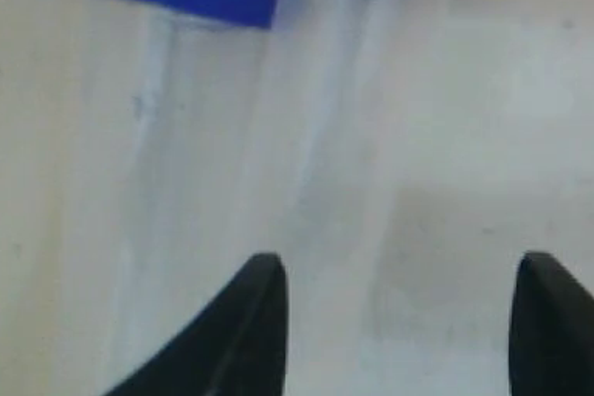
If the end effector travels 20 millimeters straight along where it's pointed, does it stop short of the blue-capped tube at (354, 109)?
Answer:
yes
